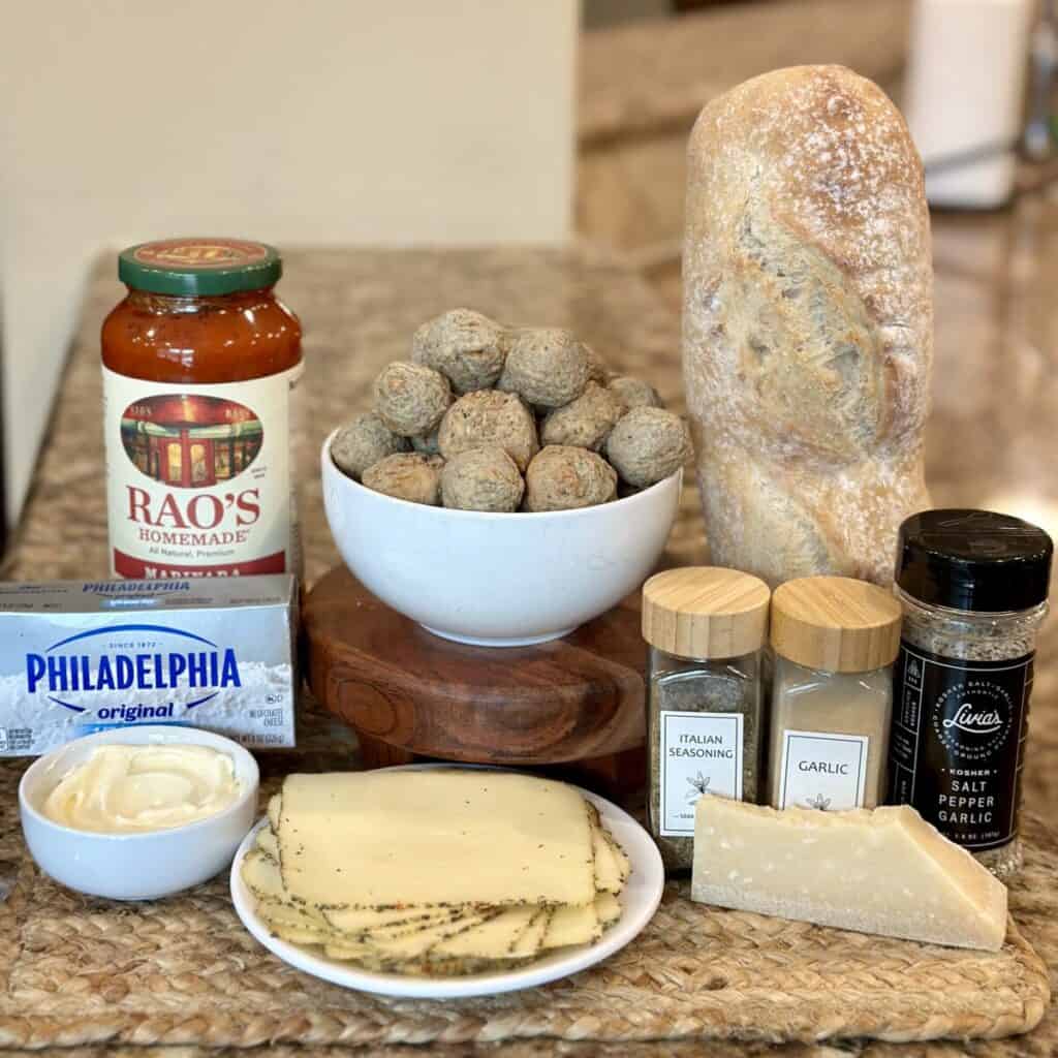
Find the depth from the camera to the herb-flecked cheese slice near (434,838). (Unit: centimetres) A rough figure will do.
about 93 centimetres
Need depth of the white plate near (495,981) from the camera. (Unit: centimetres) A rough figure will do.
about 87 centimetres
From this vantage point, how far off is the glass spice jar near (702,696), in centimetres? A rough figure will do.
about 94 centimetres
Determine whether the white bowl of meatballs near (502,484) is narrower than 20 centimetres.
yes
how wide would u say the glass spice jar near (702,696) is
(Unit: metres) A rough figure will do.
about 0.05 metres
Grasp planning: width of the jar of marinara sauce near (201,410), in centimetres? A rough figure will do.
about 8 centimetres
